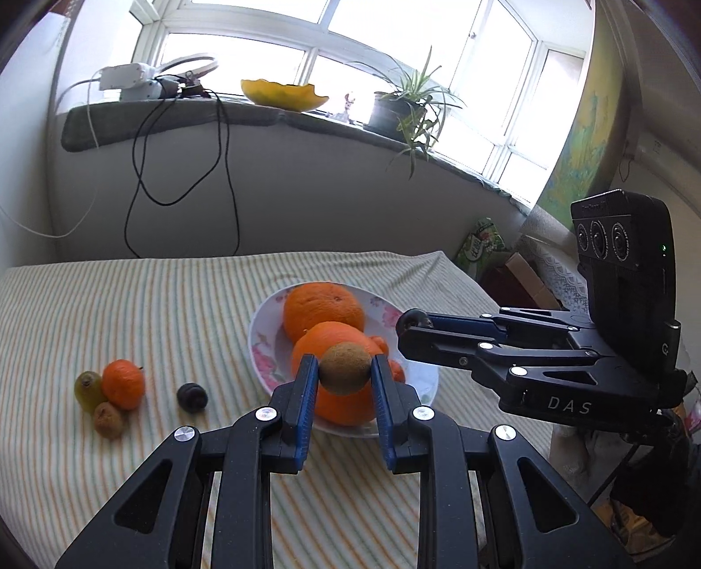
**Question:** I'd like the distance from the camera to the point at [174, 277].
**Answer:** It's roughly 26 cm from the lens.

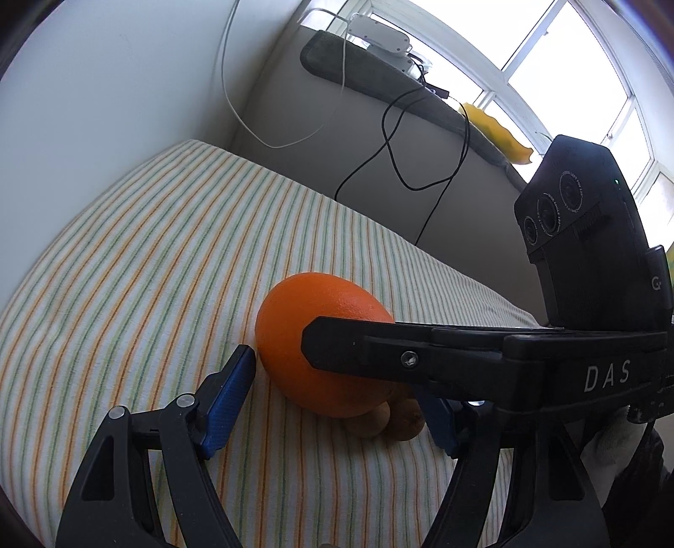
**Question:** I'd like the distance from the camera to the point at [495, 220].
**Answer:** It's roughly 48 cm from the lens.

